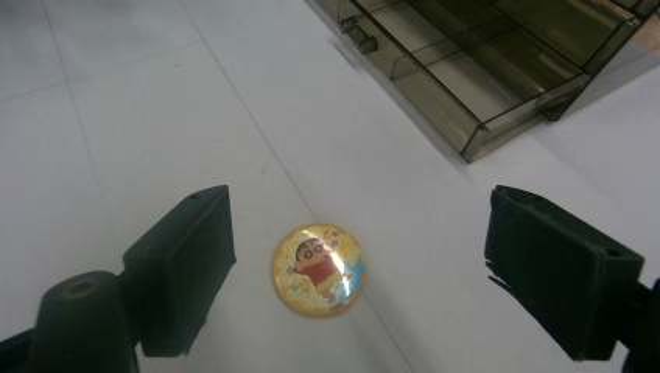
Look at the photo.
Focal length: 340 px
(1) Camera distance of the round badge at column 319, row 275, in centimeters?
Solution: around 15.6 centimeters
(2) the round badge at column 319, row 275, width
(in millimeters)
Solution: around 43 millimeters
